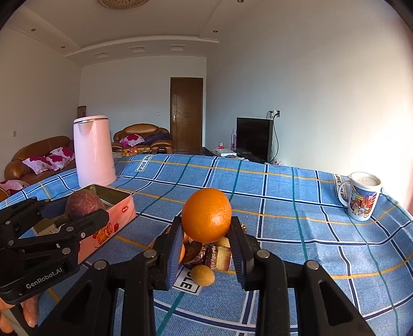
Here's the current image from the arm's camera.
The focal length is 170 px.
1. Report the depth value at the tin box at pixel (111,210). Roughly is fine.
25 cm
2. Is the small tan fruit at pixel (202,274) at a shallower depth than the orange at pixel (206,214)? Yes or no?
no
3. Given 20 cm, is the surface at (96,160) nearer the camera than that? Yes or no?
no
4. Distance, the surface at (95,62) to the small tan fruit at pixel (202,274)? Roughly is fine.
523 cm
